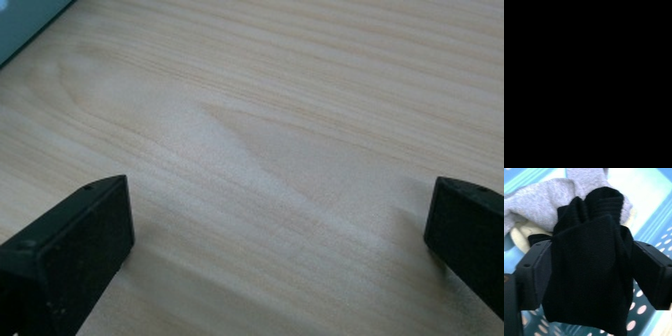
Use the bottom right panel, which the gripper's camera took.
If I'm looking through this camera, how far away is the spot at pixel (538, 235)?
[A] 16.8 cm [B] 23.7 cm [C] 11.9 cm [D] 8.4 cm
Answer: [A] 16.8 cm
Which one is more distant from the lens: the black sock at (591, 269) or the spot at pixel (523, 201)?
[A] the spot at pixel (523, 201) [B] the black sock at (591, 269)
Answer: [A] the spot at pixel (523, 201)
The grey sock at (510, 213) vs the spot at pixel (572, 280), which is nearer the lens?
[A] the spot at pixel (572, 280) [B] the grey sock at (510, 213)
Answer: [A] the spot at pixel (572, 280)
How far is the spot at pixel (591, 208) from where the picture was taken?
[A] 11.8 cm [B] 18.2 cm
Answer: [A] 11.8 cm
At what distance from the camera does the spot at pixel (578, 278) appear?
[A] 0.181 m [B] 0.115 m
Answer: [B] 0.115 m
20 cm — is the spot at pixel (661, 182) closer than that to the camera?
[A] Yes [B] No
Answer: [B] No
